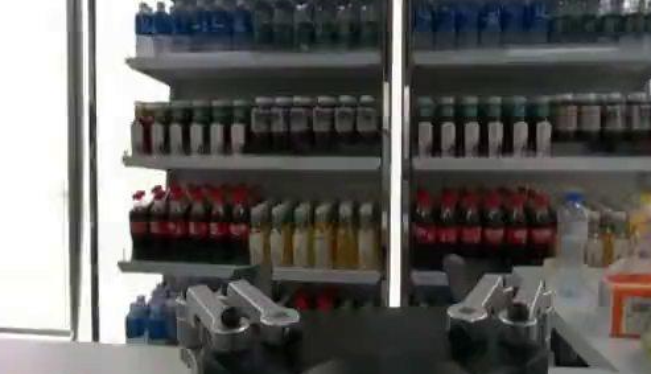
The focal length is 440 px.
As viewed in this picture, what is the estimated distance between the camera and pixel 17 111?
2.32 m

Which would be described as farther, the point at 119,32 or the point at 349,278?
the point at 119,32

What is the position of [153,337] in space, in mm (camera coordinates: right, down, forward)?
(-579, 508, 1518)

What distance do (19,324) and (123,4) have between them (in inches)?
68.93

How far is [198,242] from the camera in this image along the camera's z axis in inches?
59.26

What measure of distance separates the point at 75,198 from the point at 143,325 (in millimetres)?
1032

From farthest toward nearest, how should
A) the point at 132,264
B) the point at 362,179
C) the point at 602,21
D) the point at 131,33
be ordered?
1. the point at 131,33
2. the point at 362,179
3. the point at 132,264
4. the point at 602,21

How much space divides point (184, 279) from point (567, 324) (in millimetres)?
1369

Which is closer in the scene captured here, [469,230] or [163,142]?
[469,230]

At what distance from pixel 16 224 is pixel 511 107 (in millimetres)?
2467

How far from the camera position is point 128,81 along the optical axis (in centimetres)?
218.6

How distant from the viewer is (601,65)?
1341 mm

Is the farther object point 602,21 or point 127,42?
point 127,42

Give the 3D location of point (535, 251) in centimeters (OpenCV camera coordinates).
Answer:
(65.1, 20.0, 132.1)

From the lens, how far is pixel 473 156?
4.466 ft

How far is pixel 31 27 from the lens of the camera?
2.28m

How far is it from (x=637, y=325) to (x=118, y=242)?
7.155 feet

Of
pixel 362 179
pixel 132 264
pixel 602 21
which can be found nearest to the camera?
pixel 602 21

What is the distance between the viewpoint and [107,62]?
7.202 ft

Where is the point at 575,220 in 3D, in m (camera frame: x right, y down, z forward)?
(0.543, 0.072, 0.921)

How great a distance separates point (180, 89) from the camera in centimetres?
186.5

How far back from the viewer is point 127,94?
2.19 m

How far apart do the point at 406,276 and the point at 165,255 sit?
2.695ft
